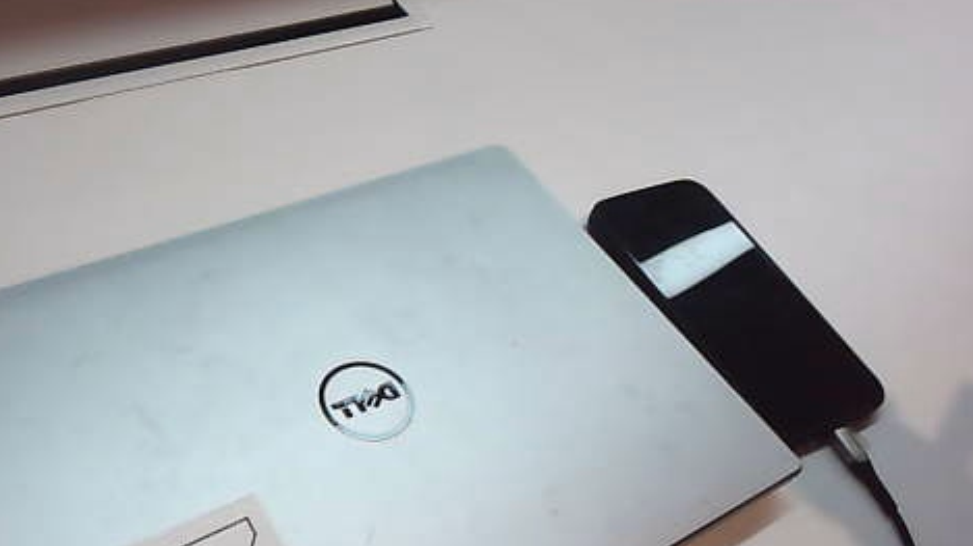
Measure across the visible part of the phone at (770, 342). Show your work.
Physical size ~ 16.3 cm
Edge pixels: (631, 194), (847, 424)
Apparent size = sqrt((847 - 631)**2 + (424 - 194)**2) = 316 px
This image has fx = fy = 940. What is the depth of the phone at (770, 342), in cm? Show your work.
Depth = focal length * physical size / apparent size = 940 * 16.3 / 316 = 48.5 cm
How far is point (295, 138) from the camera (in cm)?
51.3
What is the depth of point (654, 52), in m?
0.63
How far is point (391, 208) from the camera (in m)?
0.46
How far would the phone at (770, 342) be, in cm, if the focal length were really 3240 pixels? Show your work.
Depth = focal length * physical size / apparent size = 3240 * 16.3 / 316 = 167.1 cm
